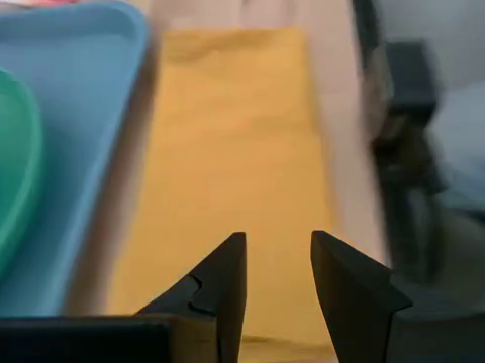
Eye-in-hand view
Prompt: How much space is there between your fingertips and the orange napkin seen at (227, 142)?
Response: 11.9 cm

